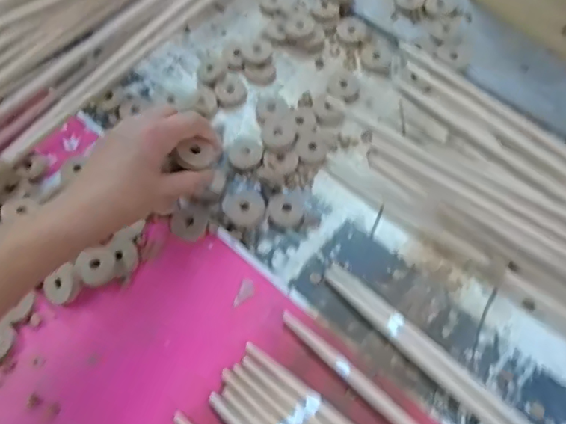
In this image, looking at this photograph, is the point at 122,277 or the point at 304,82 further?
the point at 304,82

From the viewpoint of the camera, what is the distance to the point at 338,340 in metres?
0.447

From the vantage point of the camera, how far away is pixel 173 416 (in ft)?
1.369

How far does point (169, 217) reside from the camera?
49.6 cm

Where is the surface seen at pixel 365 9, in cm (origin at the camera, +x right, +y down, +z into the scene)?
(9.8, -23.9, 62.2)

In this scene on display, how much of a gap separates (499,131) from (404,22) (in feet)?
0.568

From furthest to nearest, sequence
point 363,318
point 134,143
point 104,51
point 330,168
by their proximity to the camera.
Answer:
point 104,51, point 330,168, point 363,318, point 134,143

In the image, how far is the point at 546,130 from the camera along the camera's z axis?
54.4cm

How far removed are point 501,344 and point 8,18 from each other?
1.878ft

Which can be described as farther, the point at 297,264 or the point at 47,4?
the point at 47,4

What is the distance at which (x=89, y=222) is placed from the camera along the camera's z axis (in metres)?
0.386

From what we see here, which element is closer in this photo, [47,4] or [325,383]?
[325,383]

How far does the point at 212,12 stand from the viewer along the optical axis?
2.089 feet

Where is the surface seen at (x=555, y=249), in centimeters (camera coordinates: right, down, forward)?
(24.0, 3.3, 46.4)

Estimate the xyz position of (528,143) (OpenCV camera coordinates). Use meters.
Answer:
(0.249, -0.070, 0.535)

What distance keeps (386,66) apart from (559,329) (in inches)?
12.61

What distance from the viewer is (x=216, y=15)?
637 mm

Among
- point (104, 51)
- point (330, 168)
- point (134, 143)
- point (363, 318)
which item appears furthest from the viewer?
point (104, 51)

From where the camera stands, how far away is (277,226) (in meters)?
0.502

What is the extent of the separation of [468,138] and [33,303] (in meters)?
0.445

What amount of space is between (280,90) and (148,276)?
0.825 feet

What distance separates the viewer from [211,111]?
1.862 feet

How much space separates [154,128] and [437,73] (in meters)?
0.323
